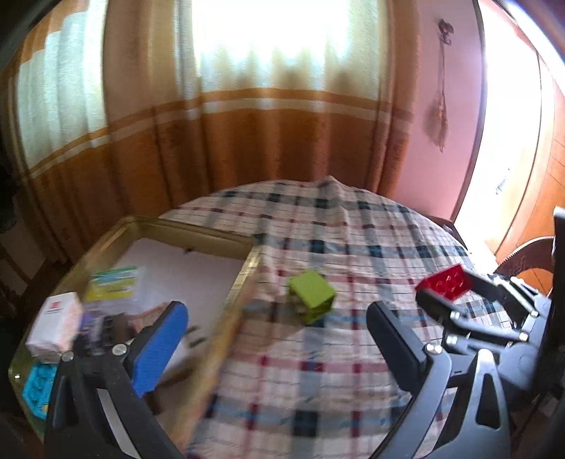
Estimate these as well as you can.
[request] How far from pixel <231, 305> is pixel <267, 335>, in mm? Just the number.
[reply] 55
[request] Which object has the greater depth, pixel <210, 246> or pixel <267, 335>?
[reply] pixel <210, 246>
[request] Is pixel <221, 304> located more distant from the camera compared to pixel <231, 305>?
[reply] yes
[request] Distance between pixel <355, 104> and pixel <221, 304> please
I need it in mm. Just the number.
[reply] 631
